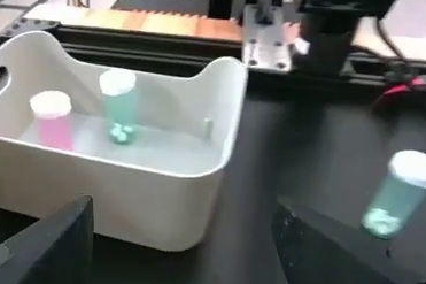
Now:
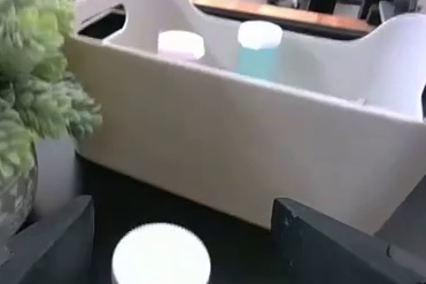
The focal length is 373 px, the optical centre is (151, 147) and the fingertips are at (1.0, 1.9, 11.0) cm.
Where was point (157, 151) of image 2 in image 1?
[42, 199]
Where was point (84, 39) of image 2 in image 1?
out of view
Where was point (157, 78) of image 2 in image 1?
[23, 156]
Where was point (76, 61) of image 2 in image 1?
out of view
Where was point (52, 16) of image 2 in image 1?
out of view
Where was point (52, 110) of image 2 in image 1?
out of view
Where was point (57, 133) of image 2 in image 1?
out of view
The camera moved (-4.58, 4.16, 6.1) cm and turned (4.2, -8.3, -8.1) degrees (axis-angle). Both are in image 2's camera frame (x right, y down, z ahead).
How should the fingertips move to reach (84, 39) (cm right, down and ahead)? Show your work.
Same point in image 1: out of view, so can't triangulate
Estimated depth ≈ 16.5 cm
Right of the camera = (x − centre x) × depth / focal length = (84 − 151) × 16.5 / 373 = -3.0 cm
Down from the camera = (y − centre y) × depth / focal length = (39 − 147) × 16.5 / 373 = -4.8 cm
From the fingertips = (right, down, depth) − fingertips = (-3.0, -4.8, 16.5) − (1.0, 1.9, 11.0) = (-4.0, -6.7, 5.5) cm
Is that point where the fingertips would close? no
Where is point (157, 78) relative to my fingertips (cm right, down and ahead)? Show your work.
Same point in image 1: (23, 156)
Lens distortion: small
With the camera's turn undone = (23, 156) rotated by (-4.2, 8.3, 8.1) degrees = (79, 169)
Shift in y = 169 − 78 = 91 px
Pixels from centre = 169 − 147 = 22 px
Depth = (focal length × move down − pixels from centre × move ahead) / shift = (373 × 4.16 − 22 × 6.1) / 91 = (1551.68 − 134.2) / 91 = 1417.48 / 91 = 15.6 cm
Right of the camera = (x − centre x) × depth / focal length = (157 − 151) × 15.6 / 373 = 0.3 cm
Down from the camera = (y − centre y) × depth / focal length = (78 − 147) × 15.6 / 373 = -2.9 cm
From the fingertips = (right, down, depth) − fingertips = (0.3, -2.9, 15.6) − (1.0, 1.9, 11.0) = (-0.7, -4.8, 4.6) cm
Is that point where the fingertips would close? no
